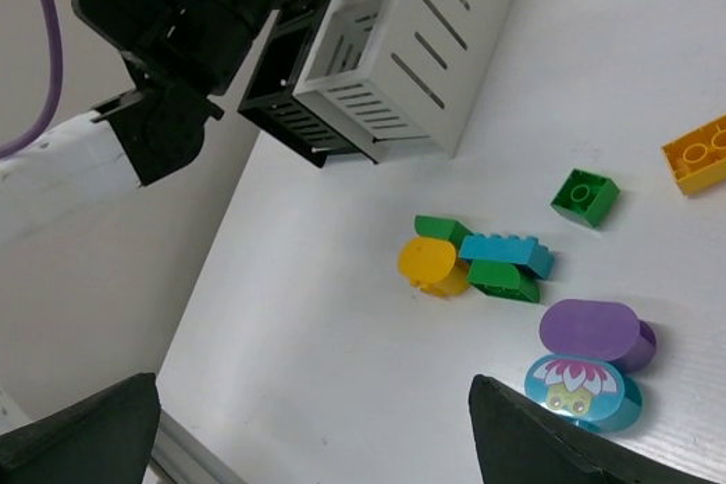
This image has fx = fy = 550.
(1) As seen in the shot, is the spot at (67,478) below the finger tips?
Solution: Yes.
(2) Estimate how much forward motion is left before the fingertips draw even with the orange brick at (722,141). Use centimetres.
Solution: Still 22.1 cm.
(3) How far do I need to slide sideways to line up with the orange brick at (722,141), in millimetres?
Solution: Should be 247 mm to the right.
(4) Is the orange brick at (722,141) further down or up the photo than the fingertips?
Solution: The orange brick at (722,141) is further up in the photo.
